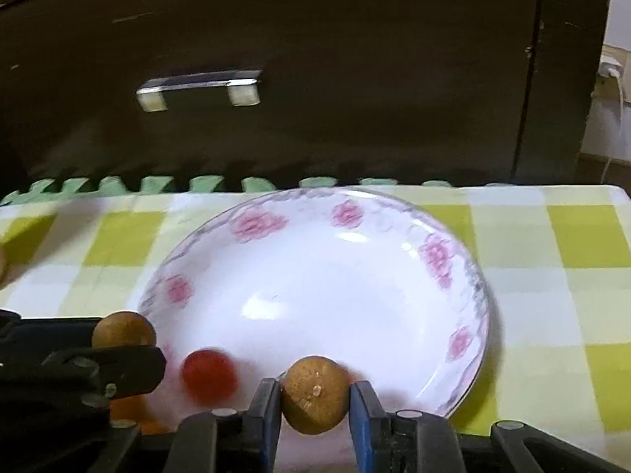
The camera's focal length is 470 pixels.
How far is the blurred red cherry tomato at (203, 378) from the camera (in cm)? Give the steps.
Actual span ≈ 3.0 cm
Endpoints: (179, 378), (239, 378)
Apparent span = 239 - 179 = 60 px
Distance = focal length * actual span / apparent span = 470 * 3.0 / 60 = 23.5 cm
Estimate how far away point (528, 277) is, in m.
0.268
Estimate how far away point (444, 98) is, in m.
0.290
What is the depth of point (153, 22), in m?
0.281
